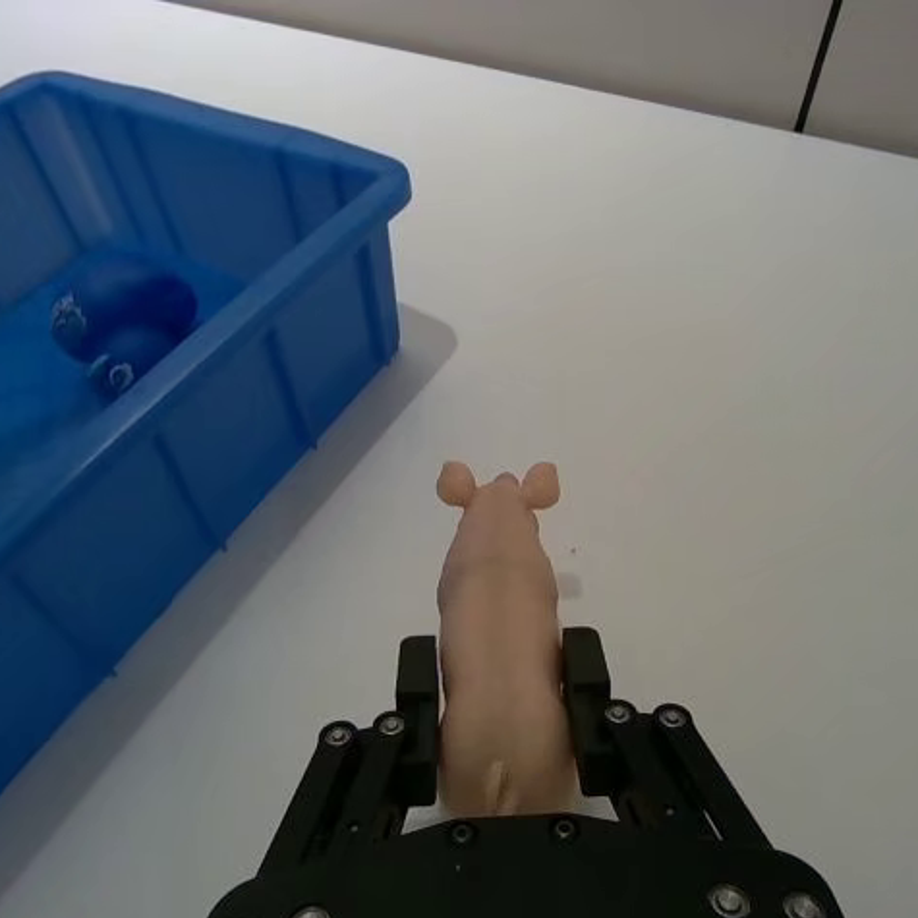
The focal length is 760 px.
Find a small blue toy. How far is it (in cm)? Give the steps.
Location: (126, 310)
Endpoints: (74, 357), (168, 274)
Apparent span = sqrt((168 - 74)**2 + (357 - 274)**2) = 125 px
True span ~ 4.3 cm
Depth = focal length * true span / apparent span = 760 * 4.3 / 125 = 26.1 cm
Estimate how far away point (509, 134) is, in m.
0.401
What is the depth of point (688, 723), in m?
0.143
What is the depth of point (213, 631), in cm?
22.0
